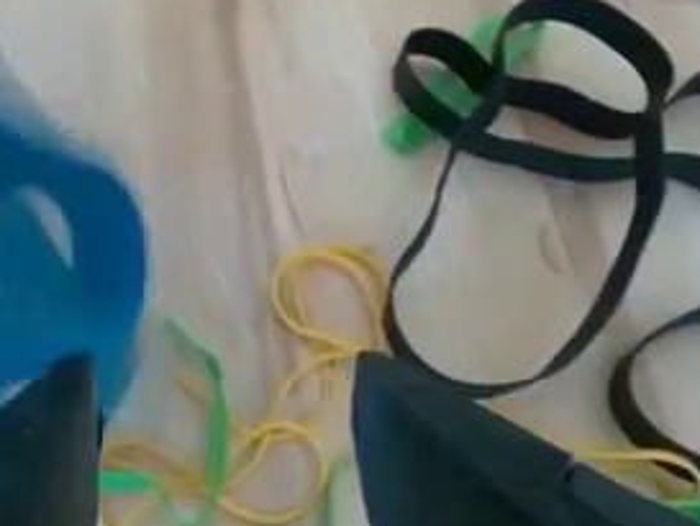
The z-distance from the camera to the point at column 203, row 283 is 26.6 cm.
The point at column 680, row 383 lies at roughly 28.1 cm from the camera.
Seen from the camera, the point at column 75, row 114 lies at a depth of 28.3 cm.
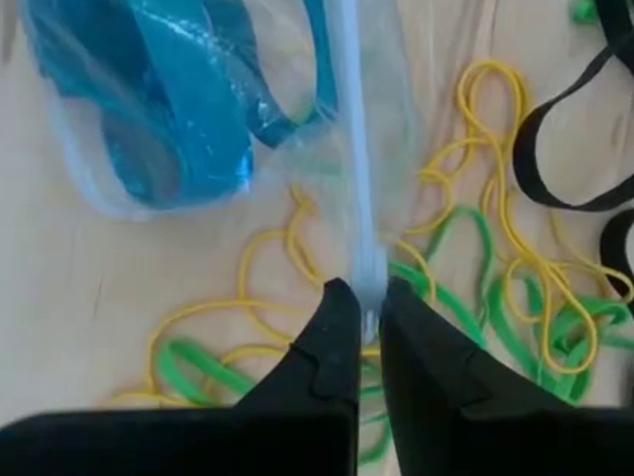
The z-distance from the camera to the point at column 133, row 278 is 17.6 cm.
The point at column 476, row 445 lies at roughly 5.6 cm from the camera.
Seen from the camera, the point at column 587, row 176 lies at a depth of 23.3 cm.
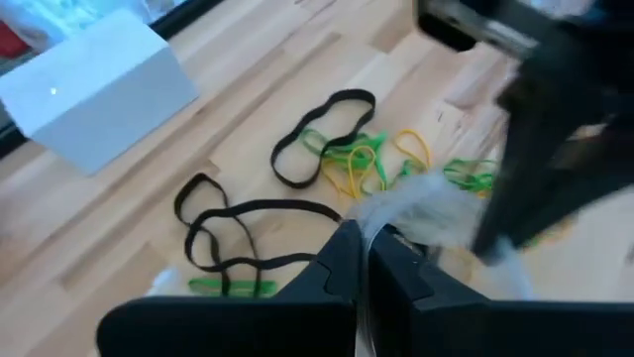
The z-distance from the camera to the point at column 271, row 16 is 46.4 cm.
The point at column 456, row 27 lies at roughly 15.4 cm from the camera.
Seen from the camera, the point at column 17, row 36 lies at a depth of 109.5 cm.
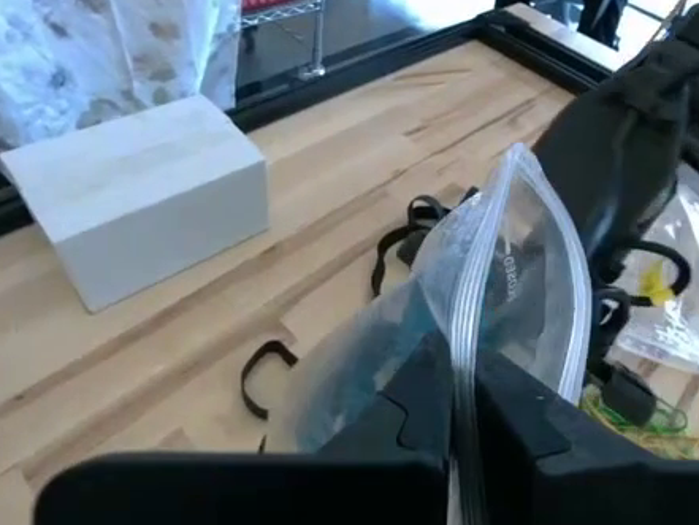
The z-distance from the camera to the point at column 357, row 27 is 265.4 cm.
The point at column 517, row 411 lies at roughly 6.7 cm from the camera.
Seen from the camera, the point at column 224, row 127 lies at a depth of 42.2 cm.
